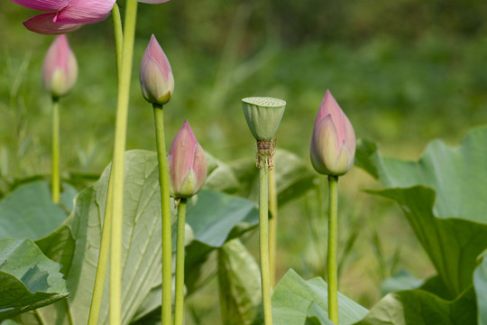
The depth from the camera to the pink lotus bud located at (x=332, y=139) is 1.23 m.
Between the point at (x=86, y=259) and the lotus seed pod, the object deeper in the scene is the point at (x=86, y=259).
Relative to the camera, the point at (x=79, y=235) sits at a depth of 1.46 m.
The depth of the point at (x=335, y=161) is 1.23 m.
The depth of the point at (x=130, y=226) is 1.48 m.
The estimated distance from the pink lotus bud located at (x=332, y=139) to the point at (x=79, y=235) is 0.48 m.
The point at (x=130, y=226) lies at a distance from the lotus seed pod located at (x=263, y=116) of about 0.45 m.
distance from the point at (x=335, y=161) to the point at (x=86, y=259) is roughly 0.49 m
